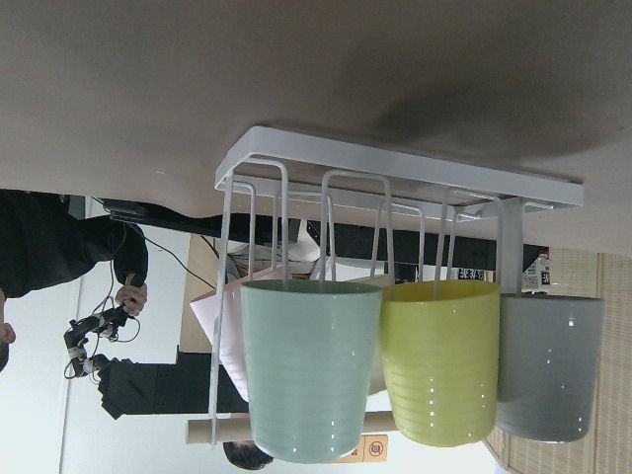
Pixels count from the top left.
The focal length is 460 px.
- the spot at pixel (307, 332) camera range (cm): 20.8
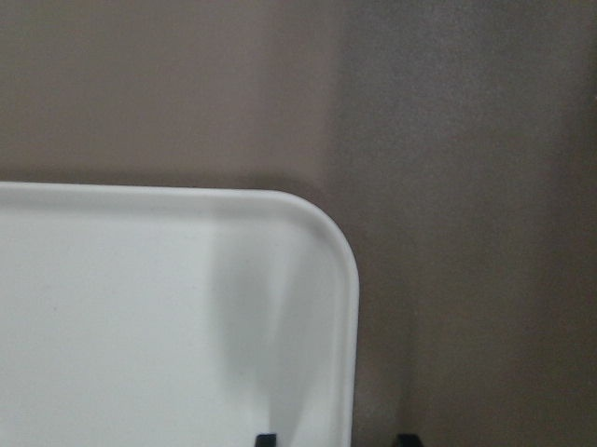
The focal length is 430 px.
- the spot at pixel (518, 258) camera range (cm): 15.2
